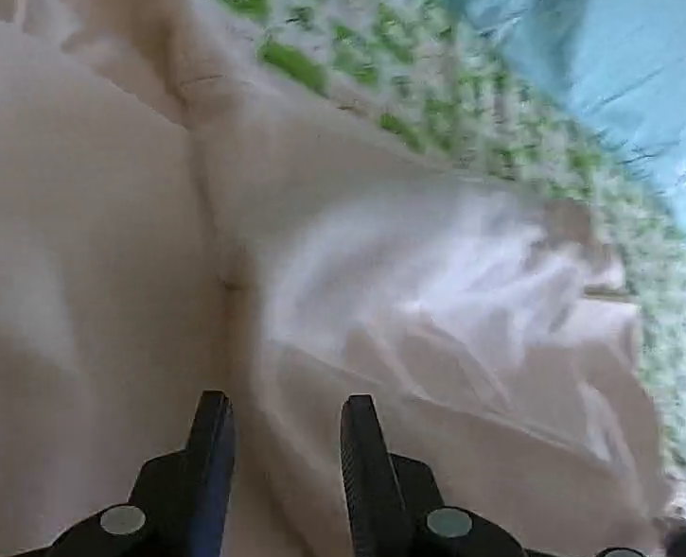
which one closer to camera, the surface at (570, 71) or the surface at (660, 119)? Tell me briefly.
the surface at (570, 71)
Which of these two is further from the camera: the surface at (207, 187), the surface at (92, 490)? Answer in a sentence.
It's the surface at (207, 187).
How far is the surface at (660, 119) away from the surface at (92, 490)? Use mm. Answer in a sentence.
That's roughly 659 mm.
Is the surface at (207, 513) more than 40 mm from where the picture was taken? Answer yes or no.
yes
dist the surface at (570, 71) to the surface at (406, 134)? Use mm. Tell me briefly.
roughly 259 mm
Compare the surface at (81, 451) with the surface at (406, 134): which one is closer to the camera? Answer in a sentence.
The surface at (81, 451) is nearer the lens.
